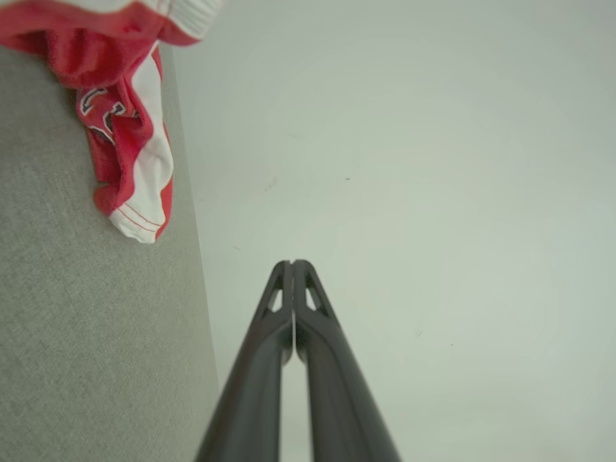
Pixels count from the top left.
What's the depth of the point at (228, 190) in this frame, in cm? Looks like 66.1 centimeters.
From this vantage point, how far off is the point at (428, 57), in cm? 54.2 centimeters or so.
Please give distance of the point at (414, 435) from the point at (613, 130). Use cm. I get 104.4 centimeters.
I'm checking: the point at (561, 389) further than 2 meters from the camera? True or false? False
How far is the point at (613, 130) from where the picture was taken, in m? Estimated at 0.601 meters.
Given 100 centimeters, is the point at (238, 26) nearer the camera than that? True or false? True
